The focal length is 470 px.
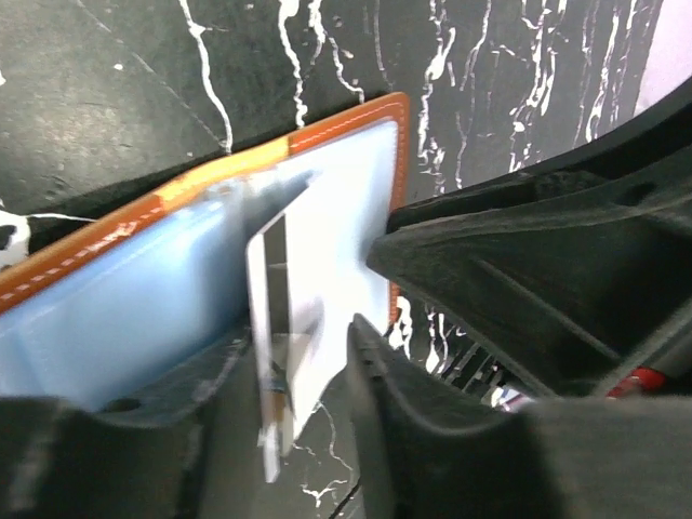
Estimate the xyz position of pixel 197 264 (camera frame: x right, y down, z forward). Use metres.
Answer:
(-0.036, 0.001, 0.110)

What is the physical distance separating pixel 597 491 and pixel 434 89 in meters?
0.17

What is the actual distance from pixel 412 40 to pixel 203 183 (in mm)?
96

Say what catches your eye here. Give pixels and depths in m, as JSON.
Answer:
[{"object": "card holder", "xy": [109, 314], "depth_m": 0.092}, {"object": "white credit card", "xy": [263, 303], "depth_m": 0.118}]

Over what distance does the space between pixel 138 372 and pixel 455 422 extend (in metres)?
0.07

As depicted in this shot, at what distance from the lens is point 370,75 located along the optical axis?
6.05 inches

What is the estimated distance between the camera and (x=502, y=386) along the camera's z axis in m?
0.39

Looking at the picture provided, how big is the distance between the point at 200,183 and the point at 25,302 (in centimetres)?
4.7

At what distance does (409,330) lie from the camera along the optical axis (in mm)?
248

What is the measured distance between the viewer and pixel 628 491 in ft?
0.11

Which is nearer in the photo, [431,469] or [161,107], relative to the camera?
[431,469]

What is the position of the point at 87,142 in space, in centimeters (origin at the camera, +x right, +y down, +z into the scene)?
(-5.3, -2.4, 9.2)

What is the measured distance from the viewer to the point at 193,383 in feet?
0.28

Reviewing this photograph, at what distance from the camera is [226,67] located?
11.2 cm

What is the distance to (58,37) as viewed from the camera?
82 mm

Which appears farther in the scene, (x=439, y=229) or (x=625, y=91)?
(x=625, y=91)

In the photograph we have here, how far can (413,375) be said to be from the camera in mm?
94

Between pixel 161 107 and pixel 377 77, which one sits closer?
pixel 161 107
